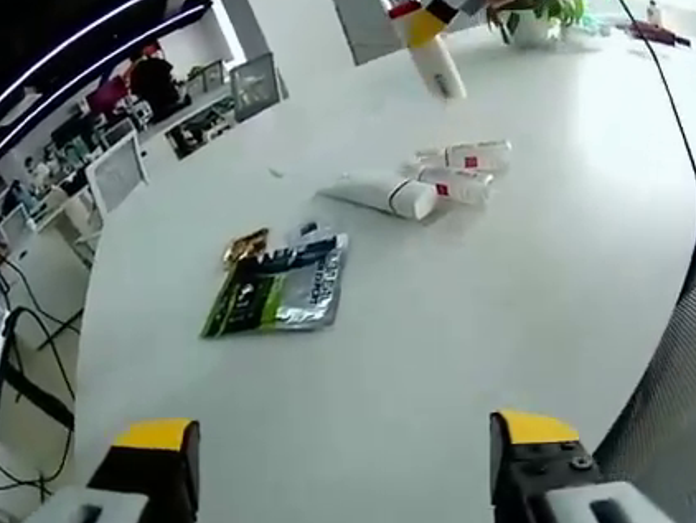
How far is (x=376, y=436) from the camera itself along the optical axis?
21.4 centimetres

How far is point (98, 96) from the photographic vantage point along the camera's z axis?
343.0 cm

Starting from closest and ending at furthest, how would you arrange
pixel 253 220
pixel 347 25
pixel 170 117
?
pixel 253 220 < pixel 170 117 < pixel 347 25

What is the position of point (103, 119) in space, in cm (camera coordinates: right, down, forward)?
(-330.6, -190.6, 354.7)

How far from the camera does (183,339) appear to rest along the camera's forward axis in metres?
0.35

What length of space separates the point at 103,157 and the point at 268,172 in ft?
4.29

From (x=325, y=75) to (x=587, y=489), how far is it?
10.705 ft

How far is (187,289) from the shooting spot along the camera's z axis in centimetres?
42.4

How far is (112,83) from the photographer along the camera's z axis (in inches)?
137.30

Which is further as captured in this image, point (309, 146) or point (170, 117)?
point (170, 117)

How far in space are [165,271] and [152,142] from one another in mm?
2022

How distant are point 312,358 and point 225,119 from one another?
2.41 metres

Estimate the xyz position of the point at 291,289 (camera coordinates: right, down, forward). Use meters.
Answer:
(-0.057, 0.028, 0.347)

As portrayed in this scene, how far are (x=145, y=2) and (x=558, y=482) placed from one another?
20.936 ft

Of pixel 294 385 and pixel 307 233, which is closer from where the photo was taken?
pixel 294 385

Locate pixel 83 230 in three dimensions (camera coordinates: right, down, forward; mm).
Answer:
(-2012, -234, 2076)

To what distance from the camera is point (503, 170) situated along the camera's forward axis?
383 mm

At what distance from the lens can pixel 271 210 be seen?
498mm

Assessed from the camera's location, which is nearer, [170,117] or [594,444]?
[594,444]

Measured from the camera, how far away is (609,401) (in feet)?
0.55

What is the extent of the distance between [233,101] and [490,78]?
1.94 meters

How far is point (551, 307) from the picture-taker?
236 mm

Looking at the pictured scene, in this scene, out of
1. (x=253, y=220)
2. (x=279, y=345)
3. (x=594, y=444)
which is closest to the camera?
(x=594, y=444)
